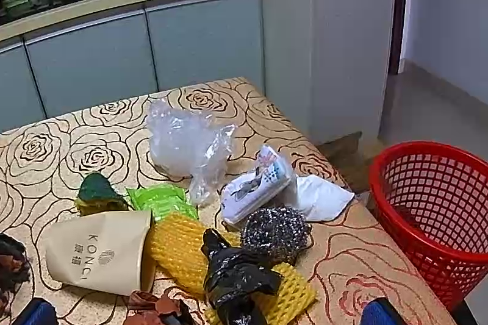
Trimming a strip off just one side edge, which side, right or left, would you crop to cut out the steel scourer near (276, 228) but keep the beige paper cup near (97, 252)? right
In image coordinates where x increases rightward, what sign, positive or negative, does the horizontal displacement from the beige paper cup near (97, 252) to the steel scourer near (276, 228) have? positive
